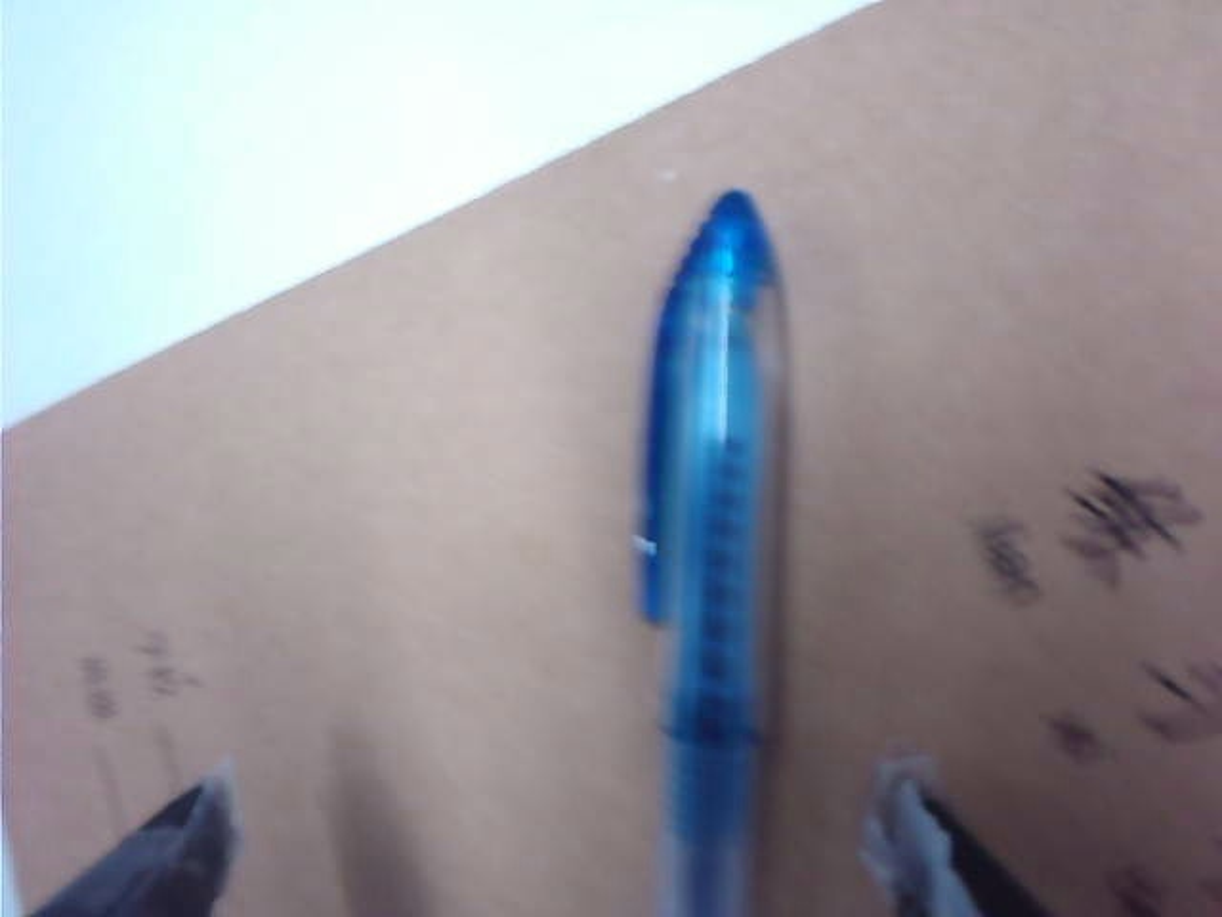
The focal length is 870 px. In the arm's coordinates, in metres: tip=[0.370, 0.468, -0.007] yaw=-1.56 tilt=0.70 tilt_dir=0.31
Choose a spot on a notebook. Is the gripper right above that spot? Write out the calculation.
Notebook: pixel (384, 575)
Spot straight below the gripper: (611, 738)
Gap right in the image ≈ -0.037 m
Gap up in the image ≈ 0.021 m
Image right, in the arm's axes = (cos(yaw), sin(yaw)) = (cos(-1.56), sin(-1.56)) = (0.011, -1.000)
Image up, in the arm's axes = (-sin(yaw), cos(yaw)) = (1.000, 0.011)
Move = gap right * image right + gap up * image up = -0.037 * (0.011, -1.000) + 0.021 * (1.000, 0.011) = (0.021, 0.037) m
Target = tip + move = (0.370, 0.468) + (0.021, 0.037) = (0.391, 0.505) m
Distance to move = sqrt(0.021^2 + 0.037^2) = 0.043 m
Lined up (within 0.02 m)? 0.043 >= 0.02, so no
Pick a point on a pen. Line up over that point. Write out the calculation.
Pen: pixel (716, 575)
Spot straight below the gripper: (611, 738)
Gap right in the image ≈ 0.016 m
Gap up in the image ≈ 0.024 m
Image right, in the arm's axes = (cos(yaw), sin(yaw)) = (cos(-1.56), sin(-1.56)) = (0.011, -1.000)
Image up, in the arm's axes = (-sin(yaw), cos(yaw)) = (1.000, 0.011)
Move = gap right * image right + gap up * image up = 0.016 * (0.011, -1.000) + 0.024 * (1.000, 0.011) = (0.024, -0.016) m
Target = tip + move = (0.370, 0.468) + (0.024, -0.016) = (0.394, 0.452) m
Distance to move = sqrt(0.024^2 + (-0.016)^2) = 0.029 m
Lined up already (within 0.02 m)? 0.029 >= 0.02, so no
